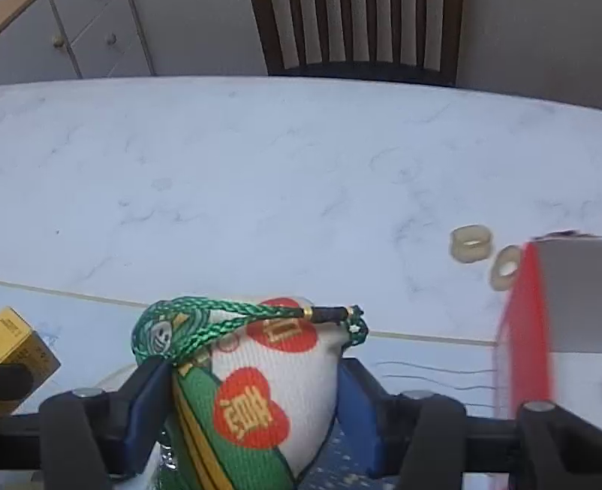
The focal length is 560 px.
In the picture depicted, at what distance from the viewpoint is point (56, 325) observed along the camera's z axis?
41.3 centimetres

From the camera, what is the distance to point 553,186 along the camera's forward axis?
0.46m

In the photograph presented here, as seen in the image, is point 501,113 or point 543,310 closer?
point 543,310

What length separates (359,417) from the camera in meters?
0.12

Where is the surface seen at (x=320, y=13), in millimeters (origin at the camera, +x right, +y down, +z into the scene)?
(47, -501, 1140)

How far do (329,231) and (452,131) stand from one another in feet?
0.56

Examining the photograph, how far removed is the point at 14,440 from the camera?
0.08 meters

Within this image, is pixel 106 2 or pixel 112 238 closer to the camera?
pixel 112 238

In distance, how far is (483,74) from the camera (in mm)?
1268

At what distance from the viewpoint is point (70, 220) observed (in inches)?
19.31

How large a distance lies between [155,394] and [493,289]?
0.33 metres

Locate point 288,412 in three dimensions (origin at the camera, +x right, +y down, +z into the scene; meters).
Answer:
(-0.003, 0.041, 0.132)

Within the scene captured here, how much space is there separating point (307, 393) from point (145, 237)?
0.36 metres

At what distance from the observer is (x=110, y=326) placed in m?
0.41

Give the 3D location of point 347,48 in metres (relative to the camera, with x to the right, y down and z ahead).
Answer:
(0.108, -0.439, 1.200)

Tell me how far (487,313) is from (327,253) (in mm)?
131

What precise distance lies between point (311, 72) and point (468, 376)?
97.7 centimetres

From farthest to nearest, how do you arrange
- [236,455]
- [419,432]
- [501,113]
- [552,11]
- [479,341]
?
[552,11] → [501,113] → [479,341] → [236,455] → [419,432]

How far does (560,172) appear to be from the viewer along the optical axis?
46.7 cm

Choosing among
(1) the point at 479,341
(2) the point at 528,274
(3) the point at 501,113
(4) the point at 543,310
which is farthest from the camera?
(3) the point at 501,113

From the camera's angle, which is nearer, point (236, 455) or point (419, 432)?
point (419, 432)

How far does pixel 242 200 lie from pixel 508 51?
998mm

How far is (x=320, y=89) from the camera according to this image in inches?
22.91
